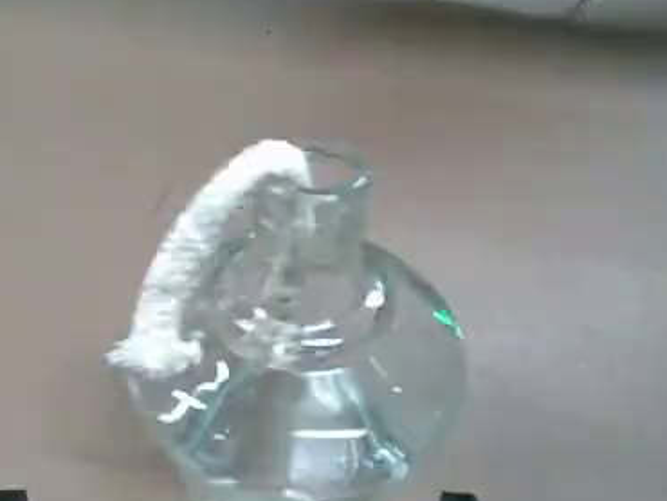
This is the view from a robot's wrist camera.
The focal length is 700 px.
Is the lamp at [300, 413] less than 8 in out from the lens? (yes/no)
yes
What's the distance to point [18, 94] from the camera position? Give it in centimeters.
34.0 cm
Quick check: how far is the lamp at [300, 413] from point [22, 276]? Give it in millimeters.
131 mm
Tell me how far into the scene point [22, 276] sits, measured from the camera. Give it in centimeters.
23.7 cm
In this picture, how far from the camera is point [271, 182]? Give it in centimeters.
13.2 cm
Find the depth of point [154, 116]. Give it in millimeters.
334 mm
